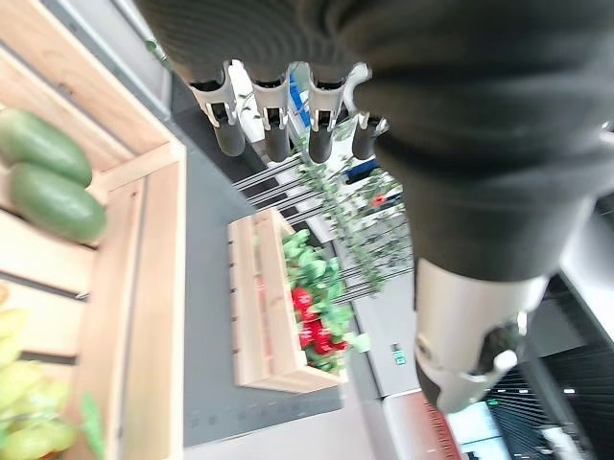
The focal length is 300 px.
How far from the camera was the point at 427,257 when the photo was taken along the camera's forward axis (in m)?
0.075

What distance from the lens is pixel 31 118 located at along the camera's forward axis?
0.304 m

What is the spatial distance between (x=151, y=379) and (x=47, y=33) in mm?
336

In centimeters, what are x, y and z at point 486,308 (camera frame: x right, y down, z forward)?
(4.1, 1.5, 7.2)

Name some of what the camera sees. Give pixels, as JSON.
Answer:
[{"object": "avocados", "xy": [46, 186]}]

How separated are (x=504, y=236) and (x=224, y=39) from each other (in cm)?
7.9

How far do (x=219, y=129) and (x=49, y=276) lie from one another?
0.308 m

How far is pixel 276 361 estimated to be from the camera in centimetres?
62.0

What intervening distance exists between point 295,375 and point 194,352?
22.4cm

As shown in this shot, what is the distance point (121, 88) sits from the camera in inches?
13.60

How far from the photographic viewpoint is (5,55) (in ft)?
0.918

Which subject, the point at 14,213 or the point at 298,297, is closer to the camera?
the point at 14,213

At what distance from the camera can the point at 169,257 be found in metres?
0.336

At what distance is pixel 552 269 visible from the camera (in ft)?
0.220

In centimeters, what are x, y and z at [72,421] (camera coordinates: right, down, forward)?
(-22.1, 15.9, 27.5)

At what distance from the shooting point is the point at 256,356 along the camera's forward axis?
2.081ft

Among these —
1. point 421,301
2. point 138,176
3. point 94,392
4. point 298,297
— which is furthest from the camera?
point 298,297

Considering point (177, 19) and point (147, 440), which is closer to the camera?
point (177, 19)
